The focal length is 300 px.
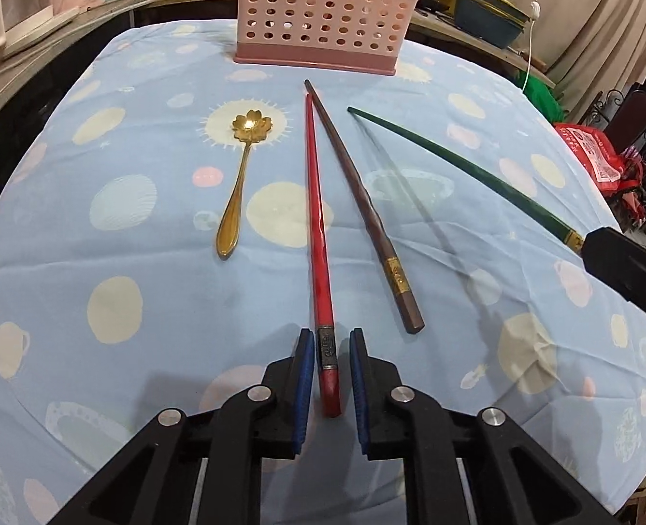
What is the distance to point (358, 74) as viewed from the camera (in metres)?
0.273

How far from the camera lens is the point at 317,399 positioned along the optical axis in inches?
4.58

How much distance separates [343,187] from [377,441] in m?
0.147

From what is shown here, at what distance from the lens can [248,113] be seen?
0.193m

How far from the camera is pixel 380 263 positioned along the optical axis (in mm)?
155

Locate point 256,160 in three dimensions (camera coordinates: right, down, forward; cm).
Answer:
(-4.3, -6.6, 18.1)

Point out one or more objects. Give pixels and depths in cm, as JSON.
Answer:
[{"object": "blue patterned tablecloth", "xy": [137, 294], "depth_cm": 12.5}, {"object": "red chopstick", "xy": [315, 217], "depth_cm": 16.2}, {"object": "pink perforated utensil basket", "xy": [322, 9], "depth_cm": 21.4}]

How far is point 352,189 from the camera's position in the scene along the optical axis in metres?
0.179

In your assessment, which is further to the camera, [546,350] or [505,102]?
[505,102]

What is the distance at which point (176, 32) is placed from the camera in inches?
11.96

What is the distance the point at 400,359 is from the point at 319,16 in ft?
1.008

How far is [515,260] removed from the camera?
0.173 meters

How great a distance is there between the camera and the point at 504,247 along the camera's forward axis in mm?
177

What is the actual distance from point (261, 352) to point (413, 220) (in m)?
0.117

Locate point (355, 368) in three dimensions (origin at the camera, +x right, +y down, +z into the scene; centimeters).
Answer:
(1.1, 3.8, 10.0)

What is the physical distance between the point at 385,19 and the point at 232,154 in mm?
225

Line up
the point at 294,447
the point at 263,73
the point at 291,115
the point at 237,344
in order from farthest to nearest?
the point at 263,73 > the point at 291,115 > the point at 237,344 > the point at 294,447

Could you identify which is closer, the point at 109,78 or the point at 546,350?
the point at 546,350
